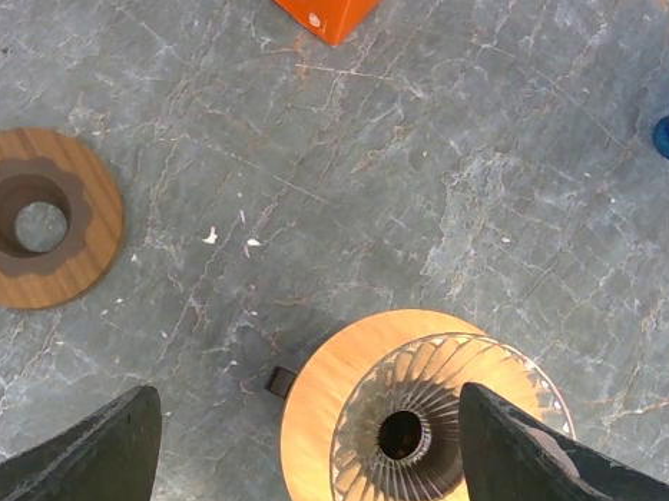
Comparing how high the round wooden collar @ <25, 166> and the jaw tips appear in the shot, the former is higher.
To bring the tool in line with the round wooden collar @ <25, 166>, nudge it left.
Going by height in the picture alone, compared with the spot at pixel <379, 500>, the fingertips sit higher.
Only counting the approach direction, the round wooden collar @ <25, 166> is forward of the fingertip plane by 19.8cm.
